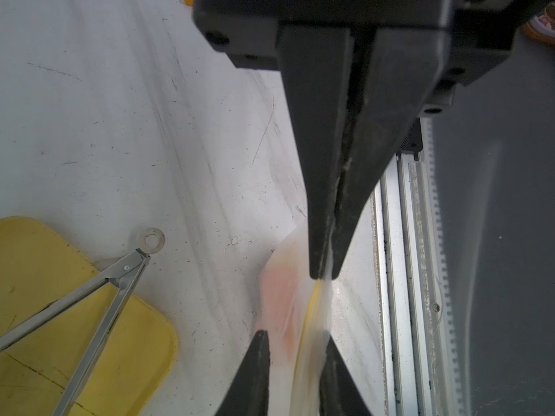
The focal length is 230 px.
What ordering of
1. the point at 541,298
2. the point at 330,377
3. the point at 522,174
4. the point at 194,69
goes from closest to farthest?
the point at 330,377 → the point at 194,69 → the point at 541,298 → the point at 522,174

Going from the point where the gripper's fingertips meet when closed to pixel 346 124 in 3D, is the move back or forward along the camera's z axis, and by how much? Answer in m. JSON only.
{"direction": "back", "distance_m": 0.020}

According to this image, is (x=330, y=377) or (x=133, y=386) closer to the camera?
(x=330, y=377)

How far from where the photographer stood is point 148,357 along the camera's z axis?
24.0 centimetres

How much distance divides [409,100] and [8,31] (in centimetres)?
43.5

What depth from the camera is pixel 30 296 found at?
0.234m

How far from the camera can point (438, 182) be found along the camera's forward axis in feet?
1.088

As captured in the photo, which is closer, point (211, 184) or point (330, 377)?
point (330, 377)

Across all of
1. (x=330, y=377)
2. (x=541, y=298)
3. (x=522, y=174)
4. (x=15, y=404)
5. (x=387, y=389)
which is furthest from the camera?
(x=522, y=174)

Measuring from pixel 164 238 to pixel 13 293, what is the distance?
15.0 cm

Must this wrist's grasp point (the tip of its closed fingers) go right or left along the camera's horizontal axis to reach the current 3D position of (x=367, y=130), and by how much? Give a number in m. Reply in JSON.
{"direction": "right", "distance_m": 0.024}

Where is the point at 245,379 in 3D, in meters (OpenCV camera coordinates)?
(-0.009, 0.048, 0.070)

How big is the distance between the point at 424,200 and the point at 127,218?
1.241 ft

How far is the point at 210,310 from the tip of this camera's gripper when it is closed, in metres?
0.188

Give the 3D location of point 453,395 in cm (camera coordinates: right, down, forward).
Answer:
(22.0, 22.0, 28.2)

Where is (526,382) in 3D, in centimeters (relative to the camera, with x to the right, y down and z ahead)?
(33.6, 22.1, 30.0)

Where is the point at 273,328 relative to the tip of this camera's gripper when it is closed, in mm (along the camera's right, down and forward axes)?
(-8, 76, 167)

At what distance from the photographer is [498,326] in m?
0.309

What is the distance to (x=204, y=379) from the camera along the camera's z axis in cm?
24.5

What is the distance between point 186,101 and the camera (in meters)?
0.298

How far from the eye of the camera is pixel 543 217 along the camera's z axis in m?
0.351

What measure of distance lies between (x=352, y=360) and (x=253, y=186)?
227 mm

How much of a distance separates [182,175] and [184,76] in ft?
0.405

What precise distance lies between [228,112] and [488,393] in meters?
0.477

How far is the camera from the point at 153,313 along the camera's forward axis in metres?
0.247

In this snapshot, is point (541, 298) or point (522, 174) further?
point (522, 174)

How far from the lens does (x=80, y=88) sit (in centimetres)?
28.0
